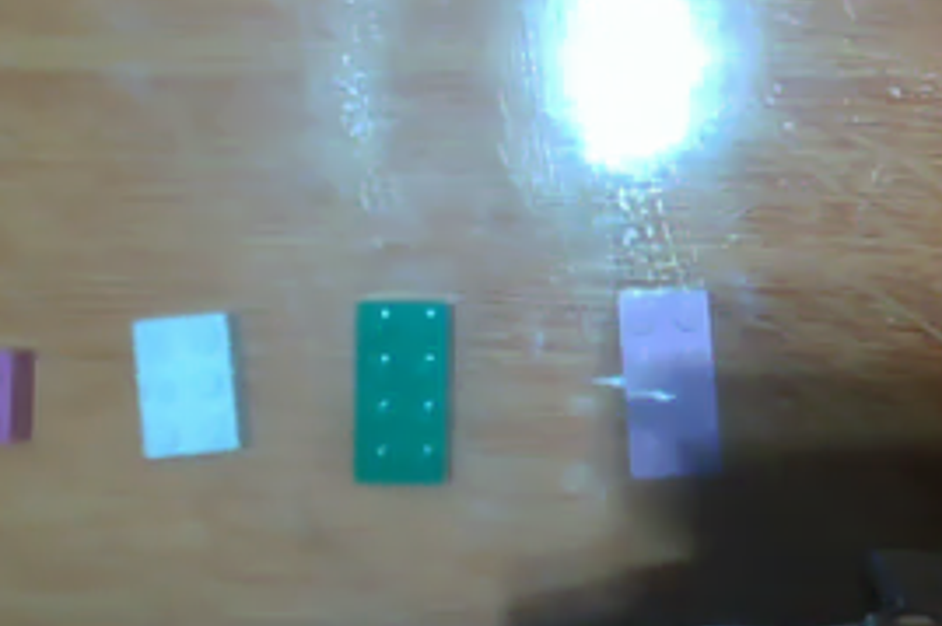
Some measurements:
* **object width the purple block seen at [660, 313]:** 15 mm.
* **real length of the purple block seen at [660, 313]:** 32 mm.
